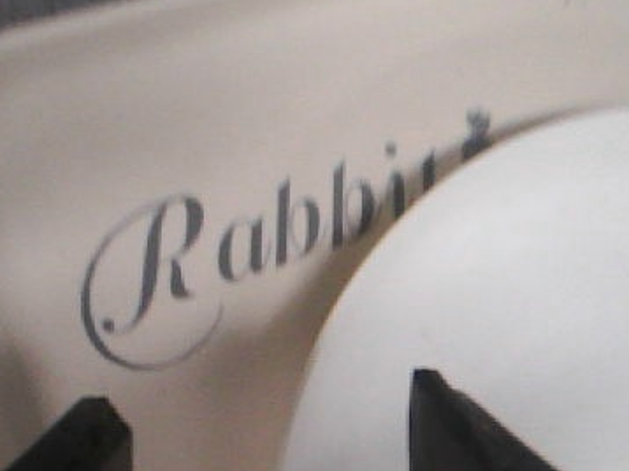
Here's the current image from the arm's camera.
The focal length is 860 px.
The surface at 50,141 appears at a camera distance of 17.7 centimeters.
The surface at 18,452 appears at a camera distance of 16.2 centimeters.
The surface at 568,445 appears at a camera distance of 19.1 centimeters.
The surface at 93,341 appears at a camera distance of 17.1 centimeters.
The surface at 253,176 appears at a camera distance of 18.5 centimeters.
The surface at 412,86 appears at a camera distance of 19.7 centimeters.
